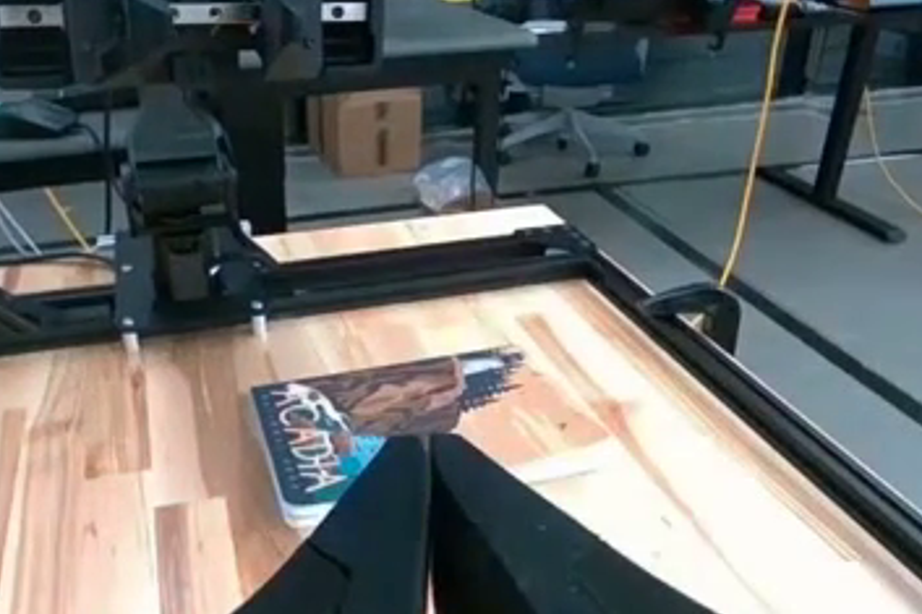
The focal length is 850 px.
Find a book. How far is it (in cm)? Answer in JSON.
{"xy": [474, 395], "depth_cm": 61.3}
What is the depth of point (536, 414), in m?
0.593
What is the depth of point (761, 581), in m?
0.462
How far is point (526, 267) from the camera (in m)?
0.779
